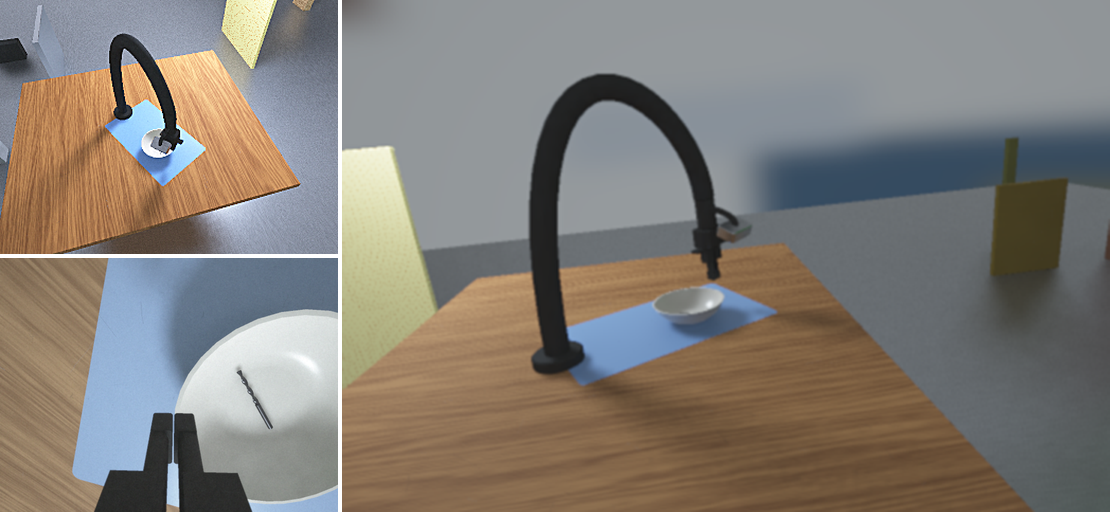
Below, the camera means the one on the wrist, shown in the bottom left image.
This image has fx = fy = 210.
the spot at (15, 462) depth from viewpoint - 0.219m
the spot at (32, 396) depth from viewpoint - 0.189m
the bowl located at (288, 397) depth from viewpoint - 0.169m
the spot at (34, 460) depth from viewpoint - 0.217m
